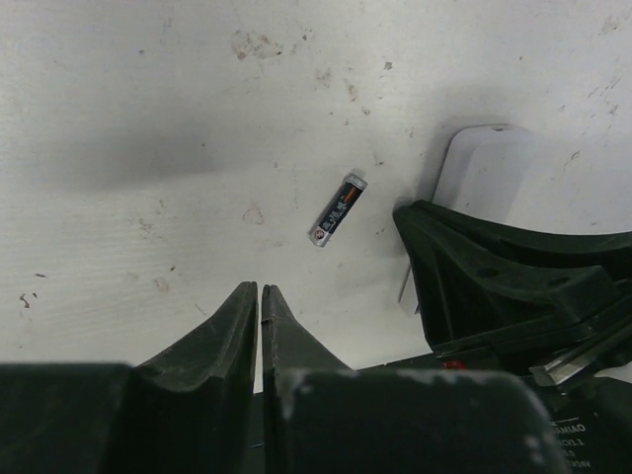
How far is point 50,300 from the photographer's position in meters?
0.19

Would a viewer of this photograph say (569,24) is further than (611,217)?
No

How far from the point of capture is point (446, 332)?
8.94 inches

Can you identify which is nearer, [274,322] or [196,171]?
[274,322]

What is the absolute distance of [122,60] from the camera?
15.2 centimetres

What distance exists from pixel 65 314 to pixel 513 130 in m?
0.25

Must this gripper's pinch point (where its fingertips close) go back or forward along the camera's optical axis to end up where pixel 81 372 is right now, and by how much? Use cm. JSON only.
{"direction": "back", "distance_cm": 11.6}

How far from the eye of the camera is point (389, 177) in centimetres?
24.1

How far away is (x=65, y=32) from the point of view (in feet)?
0.46

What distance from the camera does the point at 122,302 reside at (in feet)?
0.69

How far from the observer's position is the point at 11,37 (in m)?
0.13

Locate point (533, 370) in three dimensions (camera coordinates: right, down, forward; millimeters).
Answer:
(79, 49, 163)

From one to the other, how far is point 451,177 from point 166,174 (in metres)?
0.15

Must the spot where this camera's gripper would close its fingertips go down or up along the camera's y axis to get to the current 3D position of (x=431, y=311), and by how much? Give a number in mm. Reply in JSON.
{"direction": "down", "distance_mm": 22}

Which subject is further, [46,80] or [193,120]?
[193,120]

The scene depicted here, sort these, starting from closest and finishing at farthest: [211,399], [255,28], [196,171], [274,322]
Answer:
[211,399], [274,322], [255,28], [196,171]

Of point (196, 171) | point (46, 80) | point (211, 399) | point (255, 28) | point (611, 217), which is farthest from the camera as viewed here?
point (611, 217)

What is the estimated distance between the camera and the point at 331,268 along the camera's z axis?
0.853 ft

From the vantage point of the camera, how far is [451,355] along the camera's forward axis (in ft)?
0.72

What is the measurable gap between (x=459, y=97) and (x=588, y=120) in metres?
0.11

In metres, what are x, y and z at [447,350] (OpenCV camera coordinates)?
(0.066, 0.057, 0.221)

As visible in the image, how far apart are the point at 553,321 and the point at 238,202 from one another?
0.14 m

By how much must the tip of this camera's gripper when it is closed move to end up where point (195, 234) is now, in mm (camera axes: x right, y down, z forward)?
(-40, -20, 58)

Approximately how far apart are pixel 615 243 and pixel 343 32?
0.14m

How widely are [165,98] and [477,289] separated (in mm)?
158

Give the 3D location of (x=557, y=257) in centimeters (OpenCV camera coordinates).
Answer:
(10.0, 0.8, 18.6)

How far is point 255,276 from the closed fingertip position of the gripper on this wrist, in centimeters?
9.1
